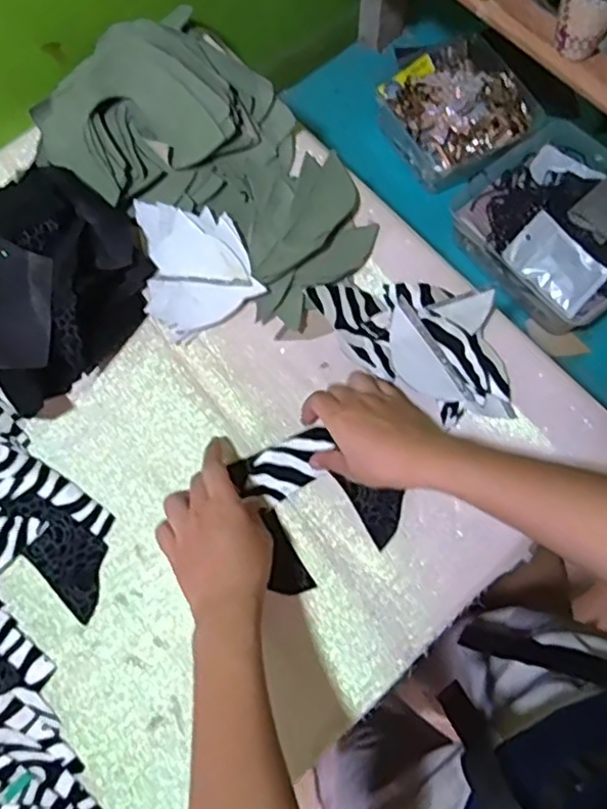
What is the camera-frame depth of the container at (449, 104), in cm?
77.3
